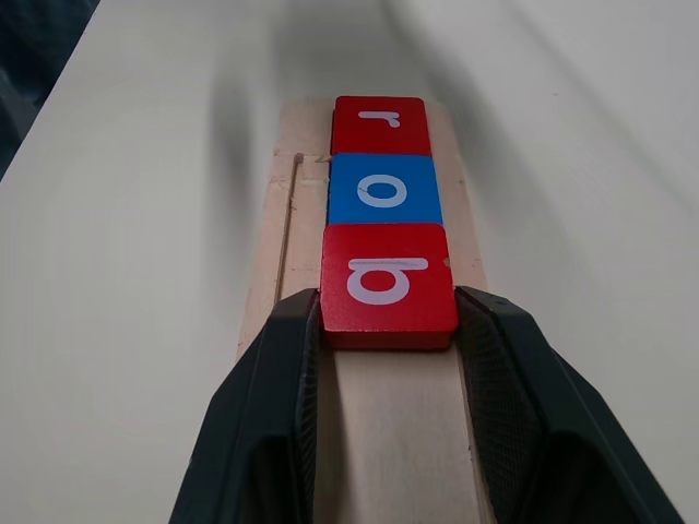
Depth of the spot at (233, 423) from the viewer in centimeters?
It's roughly 6.1 cm from the lens.
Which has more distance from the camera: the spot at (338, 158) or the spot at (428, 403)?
That would be the spot at (338, 158).
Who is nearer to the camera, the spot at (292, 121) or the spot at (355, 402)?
The spot at (355, 402), I think.
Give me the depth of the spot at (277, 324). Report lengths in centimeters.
I'd estimate 7.8 cm.
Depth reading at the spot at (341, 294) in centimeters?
Its depth is about 9.4 cm.
